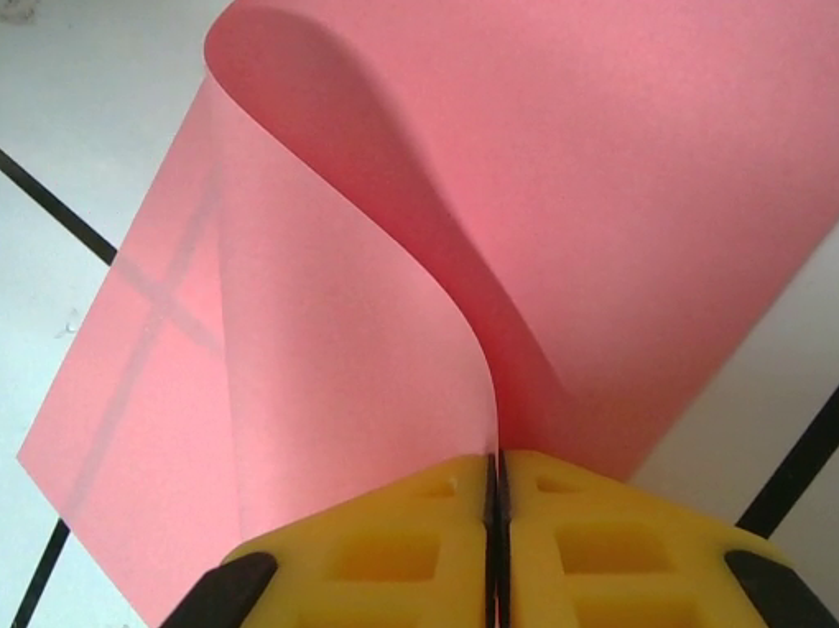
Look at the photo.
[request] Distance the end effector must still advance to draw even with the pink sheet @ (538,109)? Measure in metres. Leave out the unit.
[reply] 0.022
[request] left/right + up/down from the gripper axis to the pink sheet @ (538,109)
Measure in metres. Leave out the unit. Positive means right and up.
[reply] 0.005, 0.049
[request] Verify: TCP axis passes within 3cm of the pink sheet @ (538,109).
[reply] No.
